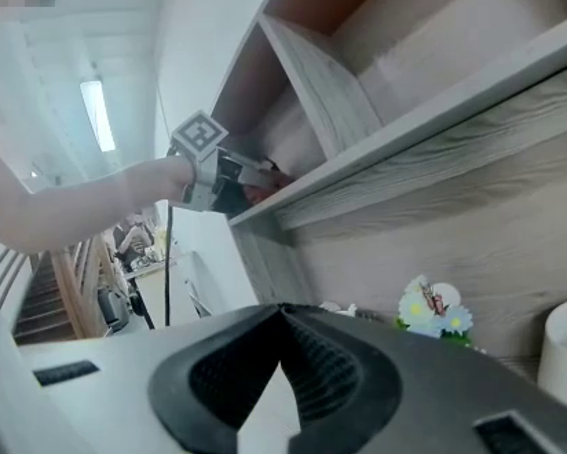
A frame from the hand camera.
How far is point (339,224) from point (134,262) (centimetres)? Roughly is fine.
210
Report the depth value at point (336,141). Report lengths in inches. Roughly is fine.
7
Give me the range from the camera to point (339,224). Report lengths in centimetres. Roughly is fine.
37
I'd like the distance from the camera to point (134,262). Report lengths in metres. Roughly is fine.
1.75
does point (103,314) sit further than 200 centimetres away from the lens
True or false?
true
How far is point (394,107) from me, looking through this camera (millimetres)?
229
